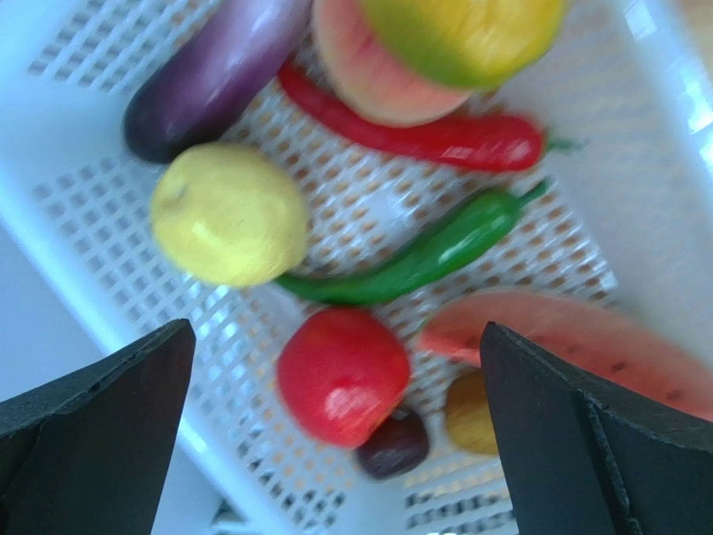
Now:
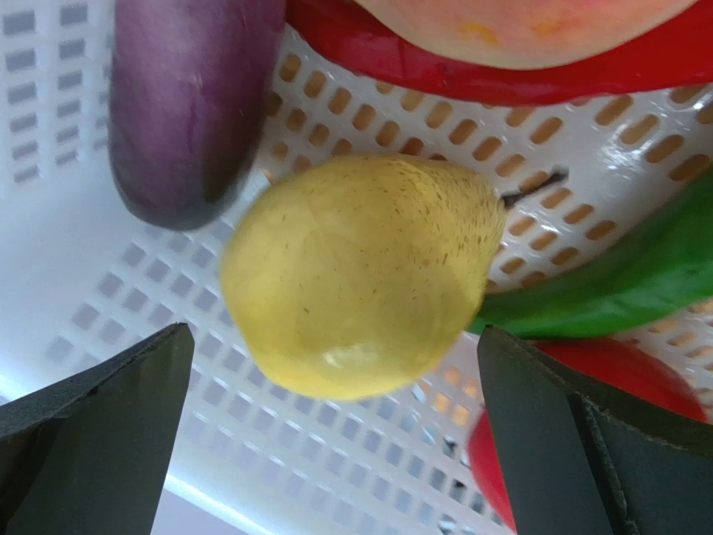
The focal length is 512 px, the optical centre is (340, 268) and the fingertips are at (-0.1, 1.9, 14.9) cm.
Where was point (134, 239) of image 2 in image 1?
[111, 156]
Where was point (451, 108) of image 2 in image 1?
[322, 144]
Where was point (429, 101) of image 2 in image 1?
[312, 137]
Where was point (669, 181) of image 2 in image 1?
[413, 219]
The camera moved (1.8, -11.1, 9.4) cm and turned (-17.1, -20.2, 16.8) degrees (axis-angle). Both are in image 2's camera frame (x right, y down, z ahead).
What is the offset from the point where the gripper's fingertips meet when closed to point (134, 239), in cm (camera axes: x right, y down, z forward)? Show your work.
Match in image 1: (111, 156)
Lens distortion: small
With the camera's turn undone = (111, 156) rotated by (17.1, 20.2, -16.8) degrees = (249, 50)
Parallax in y = 50 - 239 = -189 px
Pixels from centre = 50 - 268 = -218 px
Depth = (focal length * move down - pixels from centre * move ahead) / parallax = (512 * (-11.1) - (-218) * 9.4) / (-189) = (-5683.2 - (-2049.2)) / (-189) = -3634 / (-189) = 19.2 cm
Right of the camera = (x - centre x) * depth / focal length = (134 - 340) * 19.2 / 512 = -7.7 cm
Down from the camera = (y - centre y) * depth / focal length = (239 - 268) * 19.2 / 512 = -1.1 cm
From the fingertips = (right, down, depth) - fingertips = (-7.7, -1.1, 19.2) - (-0.1, 1.9, 14.9) = (-7.6, -3.0, 4.3) cm
Between the fingers? no
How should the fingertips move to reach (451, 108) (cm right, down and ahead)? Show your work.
Match in image 1: (322, 144)
Lens distortion: small
With the camera's turn undone = (322, 144) rotated by (17.1, 20.2, -16.8) degrees = (449, -61)
Parallax in y = -61 - 108 = -169 px
Pixels from centre = -61 - 268 = -329 px
Depth = (focal length * move down - pixels from centre * move ahead) / parallax = (512 * (-11.1) - (-329) * 9.4) / (-169) = (-5683.2 - (-3092.6)) / (-169) = -2590.6 / (-169) = 15.3 cm
Right of the camera = (x - centre x) * depth / focal length = (451 - 340) * 15.3 / 512 = 3.3 cm
Down from the camera = (y - centre y) * depth / focal length = (108 - 268) * 15.3 / 512 = -4.8 cm
From the fingertips = (right, down, depth) - fingertips = (3.3, -4.8, 15.3) - (-0.1, 1.9, 14.9) = (3.4, -6.7, 0.4) cm
Between the fingers? no
